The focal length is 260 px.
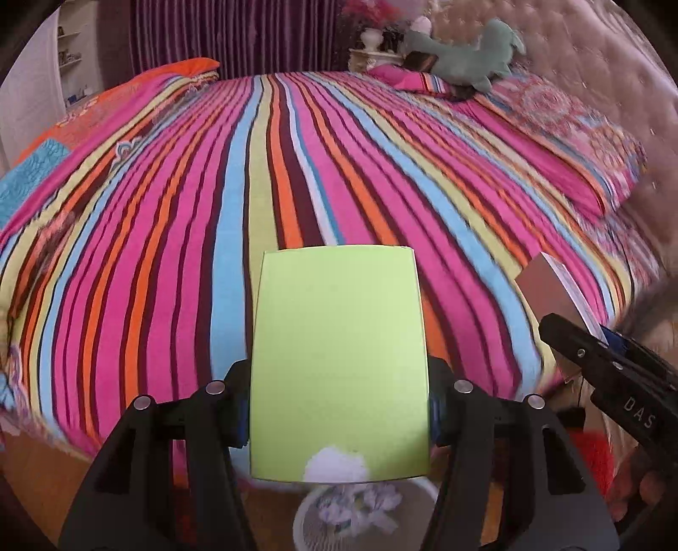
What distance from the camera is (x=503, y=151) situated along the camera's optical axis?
0.540m

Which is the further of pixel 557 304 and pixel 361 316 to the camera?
pixel 557 304

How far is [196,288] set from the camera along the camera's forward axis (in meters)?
0.219

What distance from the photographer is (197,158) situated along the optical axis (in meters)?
0.381

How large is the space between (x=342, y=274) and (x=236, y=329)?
0.148 metres

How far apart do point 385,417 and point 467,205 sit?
13.72 inches

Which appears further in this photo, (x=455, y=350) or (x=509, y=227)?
(x=509, y=227)

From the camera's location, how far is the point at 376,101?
2.203ft

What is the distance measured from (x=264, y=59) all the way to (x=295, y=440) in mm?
2939

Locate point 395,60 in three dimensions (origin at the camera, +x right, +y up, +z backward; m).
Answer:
(0.375, 1.431, -1.276)

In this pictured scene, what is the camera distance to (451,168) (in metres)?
0.405

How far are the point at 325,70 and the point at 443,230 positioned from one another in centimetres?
275.5

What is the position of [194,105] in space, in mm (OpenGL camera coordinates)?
(-504, 592, -663)

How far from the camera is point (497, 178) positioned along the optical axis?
0.408 meters

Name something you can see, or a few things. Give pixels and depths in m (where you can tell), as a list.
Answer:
- white mesh waste basket (365, 515)
- green plush toy (466, 55)
- striped bed (297, 170): 0.355 m
- plain lime-green box (339, 360): 0.073 m

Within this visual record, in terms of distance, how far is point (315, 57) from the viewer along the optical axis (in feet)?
6.437

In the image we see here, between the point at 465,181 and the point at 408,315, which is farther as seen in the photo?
the point at 465,181

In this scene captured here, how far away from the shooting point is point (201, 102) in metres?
0.690
